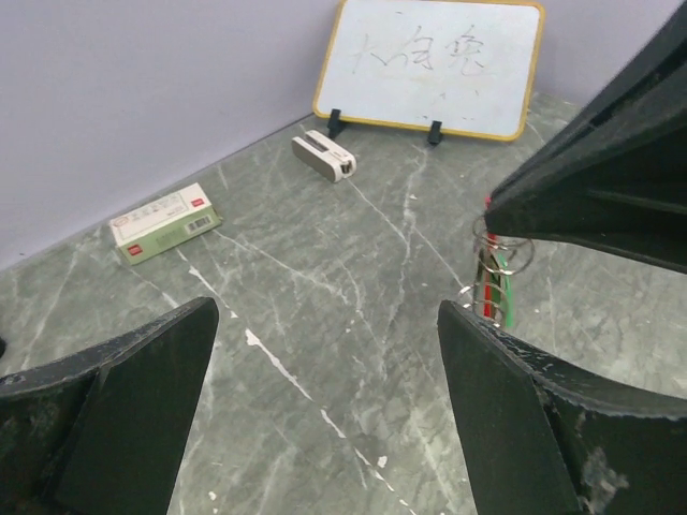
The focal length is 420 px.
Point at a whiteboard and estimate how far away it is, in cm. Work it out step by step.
Position in the image: (411, 63)
Edge pixels: (328, 49), (534, 73)
Apparent size = sqrt((534 - 328)^2 + (73 - 49)^2) = 207 px
Physical size ≈ 29.7 cm
Depth = focal length * physical size / apparent size = 420 * 29.7 / 207 = 60.3 cm
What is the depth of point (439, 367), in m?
0.364
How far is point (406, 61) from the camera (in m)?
0.606
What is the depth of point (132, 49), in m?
0.490
